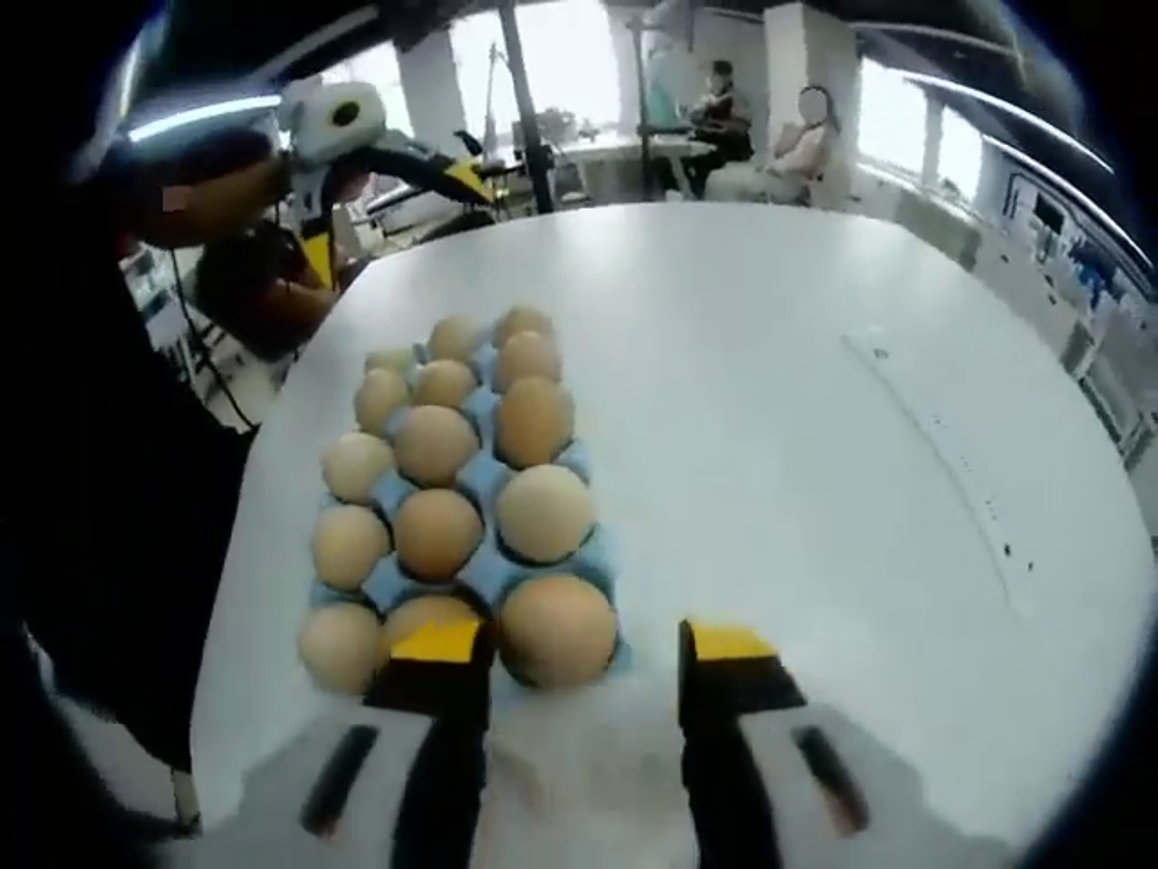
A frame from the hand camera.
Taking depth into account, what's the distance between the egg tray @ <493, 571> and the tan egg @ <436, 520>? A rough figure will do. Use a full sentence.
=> As the crow flies, the egg tray @ <493, 571> to the tan egg @ <436, 520> is 1 inch.
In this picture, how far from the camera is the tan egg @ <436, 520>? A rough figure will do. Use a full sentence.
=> The camera sees the tan egg @ <436, 520> at a depth of 5 inches.
